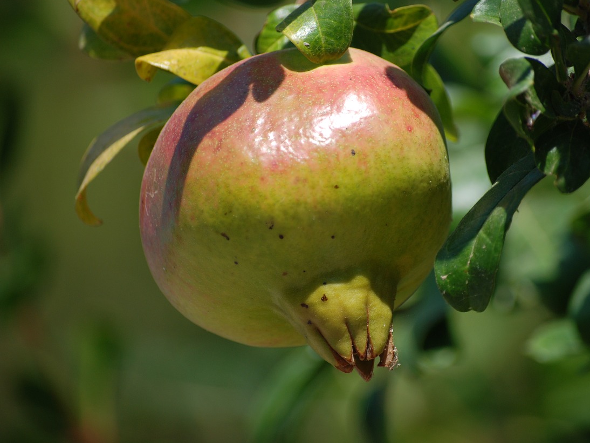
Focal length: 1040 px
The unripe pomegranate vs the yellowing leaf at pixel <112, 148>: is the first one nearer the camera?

yes

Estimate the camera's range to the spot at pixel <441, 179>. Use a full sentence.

In camera coordinates, the spot at pixel <441, 179> has a depth of 10.8 inches.

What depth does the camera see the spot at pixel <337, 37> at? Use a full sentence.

Judging by eye, the spot at pixel <337, 37> is 10.6 inches from the camera.

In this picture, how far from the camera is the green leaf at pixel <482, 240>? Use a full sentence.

The depth of the green leaf at pixel <482, 240> is 10.3 inches.

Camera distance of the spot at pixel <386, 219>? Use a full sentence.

The camera is separated from the spot at pixel <386, 219> by 10.4 inches.

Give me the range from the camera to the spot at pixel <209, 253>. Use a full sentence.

The spot at pixel <209, 253> sits 10.4 inches from the camera.

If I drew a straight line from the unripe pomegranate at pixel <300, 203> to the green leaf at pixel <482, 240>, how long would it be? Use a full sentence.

A string stretched from the unripe pomegranate at pixel <300, 203> to the green leaf at pixel <482, 240> would measure 1.8 inches.

